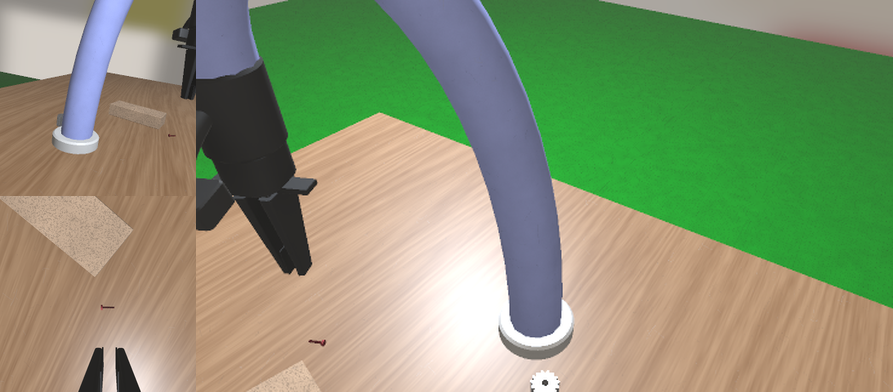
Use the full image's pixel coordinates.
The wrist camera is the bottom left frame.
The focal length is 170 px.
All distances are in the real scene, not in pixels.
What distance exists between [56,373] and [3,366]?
82 mm

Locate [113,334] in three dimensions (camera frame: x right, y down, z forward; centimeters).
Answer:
(2.2, 5.8, 24.6)

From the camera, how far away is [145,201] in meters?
0.21

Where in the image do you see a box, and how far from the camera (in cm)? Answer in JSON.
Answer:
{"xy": [75, 226], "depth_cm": 19.1}

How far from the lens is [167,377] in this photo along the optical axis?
0.824 feet

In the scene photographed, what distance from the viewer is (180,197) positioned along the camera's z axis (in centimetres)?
20.7

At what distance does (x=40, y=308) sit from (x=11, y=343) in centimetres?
7.0

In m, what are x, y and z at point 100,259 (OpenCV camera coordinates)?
(0.003, -0.038, 0.195)

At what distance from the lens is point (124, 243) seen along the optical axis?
0.22 metres

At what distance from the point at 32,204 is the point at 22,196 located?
14mm

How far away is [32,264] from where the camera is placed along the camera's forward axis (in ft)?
0.78

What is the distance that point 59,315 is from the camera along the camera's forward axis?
24.7 centimetres

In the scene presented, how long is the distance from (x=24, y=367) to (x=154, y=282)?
8.97 inches

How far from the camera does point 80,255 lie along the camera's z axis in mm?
196

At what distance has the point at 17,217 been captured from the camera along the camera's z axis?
0.23 m

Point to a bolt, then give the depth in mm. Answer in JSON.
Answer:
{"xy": [106, 307], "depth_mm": 234}
